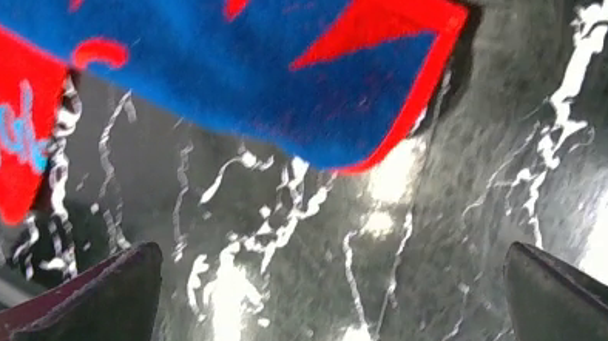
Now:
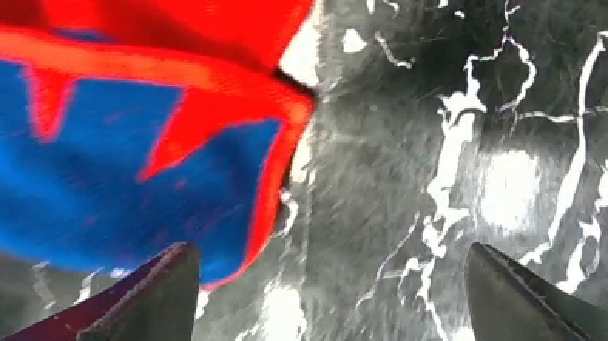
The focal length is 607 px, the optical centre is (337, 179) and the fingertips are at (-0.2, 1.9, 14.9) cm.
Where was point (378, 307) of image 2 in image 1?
[484, 216]
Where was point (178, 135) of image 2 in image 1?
[338, 35]
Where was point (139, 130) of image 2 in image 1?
[307, 24]
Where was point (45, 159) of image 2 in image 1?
[222, 34]
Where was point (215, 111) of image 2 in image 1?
[376, 20]
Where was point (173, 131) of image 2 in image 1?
[335, 32]
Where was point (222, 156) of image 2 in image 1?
[372, 61]
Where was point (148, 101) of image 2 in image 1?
[322, 0]
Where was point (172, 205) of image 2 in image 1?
[311, 93]
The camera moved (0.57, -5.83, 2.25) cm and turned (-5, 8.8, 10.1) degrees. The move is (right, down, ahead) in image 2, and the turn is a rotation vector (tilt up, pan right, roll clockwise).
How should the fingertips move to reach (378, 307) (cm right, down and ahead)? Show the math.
Same point in image 1: (484, 216)
Lens distortion: small
Without the rotation = (484, 216) rotated by (5, -8.8, -10.1) degrees = (388, 145)
Shift in y = 145 - 307 = -162 px
Pixels from centre = 145 - 179 = -34 px
Depth = (focal length × move down - pixels from centre × move ahead) / shift = (607 × (-5.83) - (-34) × 2.25) / (-162) = (-3538.81 - (-76.5)) / (-162) = -3462.31 / (-162) = 21.4 cm
Right of the camera = (x - centre x) × depth / focal length = (378 - 337) × 21.4 / 607 = 1.4 cm
Down from the camera = (y - centre y) × depth / focal length = (307 - 179) × 21.4 / 607 = 4.5 cm
From the fingertips = (right, down, depth) - fingertips = (1.4, 4.5, 21.4) - (-0.2, 1.9, 14.9) = (1.6, 2.6, 6.5) cm
Between the fingers? no
